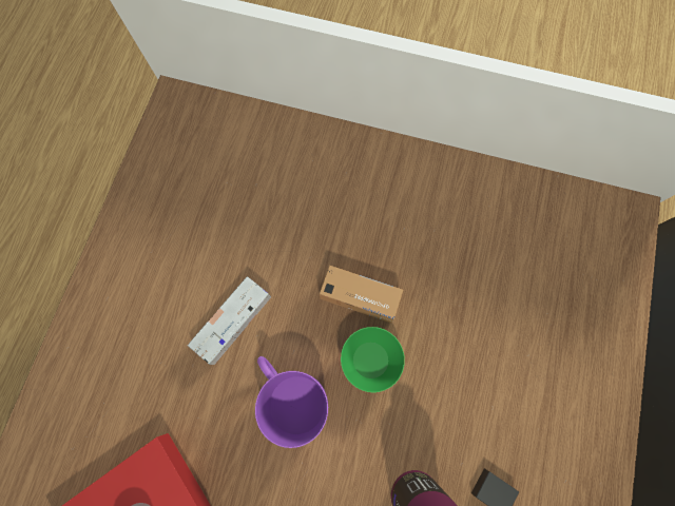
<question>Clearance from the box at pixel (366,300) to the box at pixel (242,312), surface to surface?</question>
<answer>8 cm</answer>
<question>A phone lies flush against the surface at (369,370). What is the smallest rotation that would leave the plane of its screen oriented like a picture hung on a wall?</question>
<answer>90 deg</answer>
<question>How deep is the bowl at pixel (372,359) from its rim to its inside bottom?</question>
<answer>4 cm</answer>
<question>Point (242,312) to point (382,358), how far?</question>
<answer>22 cm</answer>
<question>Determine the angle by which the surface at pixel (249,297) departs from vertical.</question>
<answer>90 deg</answer>
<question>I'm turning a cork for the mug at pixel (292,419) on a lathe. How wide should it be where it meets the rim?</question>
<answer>9 cm</answer>
